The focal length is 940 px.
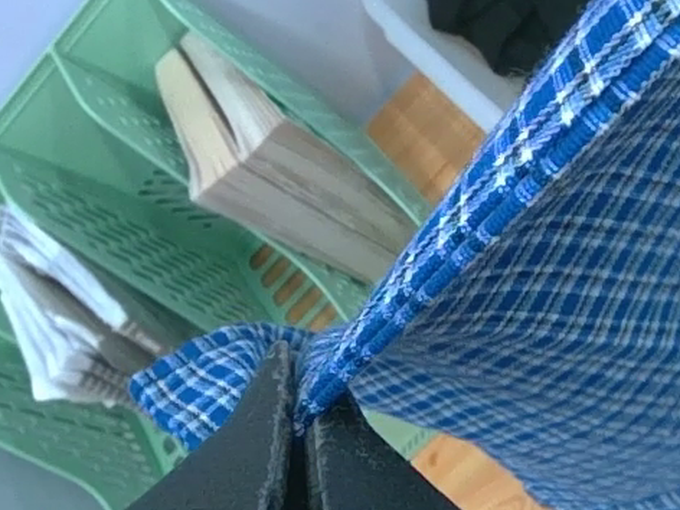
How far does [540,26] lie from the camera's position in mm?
695

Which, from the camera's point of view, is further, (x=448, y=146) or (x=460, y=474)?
(x=448, y=146)

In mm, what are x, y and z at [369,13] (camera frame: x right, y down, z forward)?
(21, -179, 694)

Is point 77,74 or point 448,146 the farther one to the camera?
point 448,146

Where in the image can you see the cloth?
(669, 156)

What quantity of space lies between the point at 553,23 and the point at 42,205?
38.4 centimetres

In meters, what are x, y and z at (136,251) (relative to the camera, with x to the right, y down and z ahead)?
(-0.142, -0.003, 0.644)

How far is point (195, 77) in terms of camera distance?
24.56 inches

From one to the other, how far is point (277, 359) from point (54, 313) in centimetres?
42.7

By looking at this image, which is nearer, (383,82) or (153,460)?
(153,460)

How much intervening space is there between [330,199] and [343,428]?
53.4cm

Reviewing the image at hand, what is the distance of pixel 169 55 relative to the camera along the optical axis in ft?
2.100

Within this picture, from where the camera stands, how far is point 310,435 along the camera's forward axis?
105 millimetres

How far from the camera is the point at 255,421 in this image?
10.7cm

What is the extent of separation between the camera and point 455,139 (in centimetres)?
74.1

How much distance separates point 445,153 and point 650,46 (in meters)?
0.663

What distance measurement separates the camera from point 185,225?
0.725 metres

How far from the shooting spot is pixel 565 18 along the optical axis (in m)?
0.683
